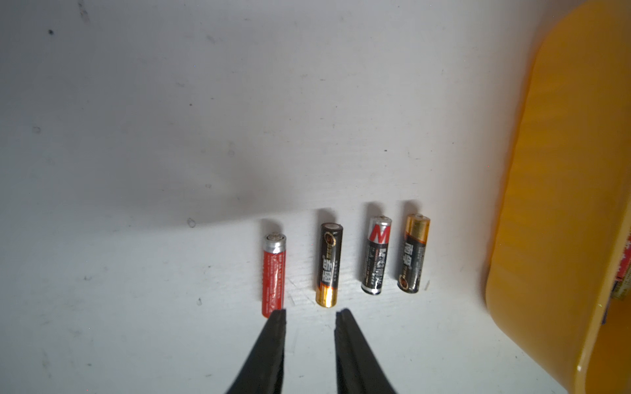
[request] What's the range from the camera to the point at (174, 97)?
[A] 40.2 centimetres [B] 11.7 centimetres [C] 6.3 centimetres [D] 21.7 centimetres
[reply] B
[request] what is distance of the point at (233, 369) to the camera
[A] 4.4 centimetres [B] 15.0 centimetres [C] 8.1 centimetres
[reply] B
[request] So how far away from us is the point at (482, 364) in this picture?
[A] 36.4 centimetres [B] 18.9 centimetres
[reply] B
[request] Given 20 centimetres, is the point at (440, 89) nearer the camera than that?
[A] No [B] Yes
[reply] B
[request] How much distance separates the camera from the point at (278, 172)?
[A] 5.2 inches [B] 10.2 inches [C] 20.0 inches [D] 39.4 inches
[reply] A
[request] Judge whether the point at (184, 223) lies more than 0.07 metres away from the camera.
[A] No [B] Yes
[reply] B
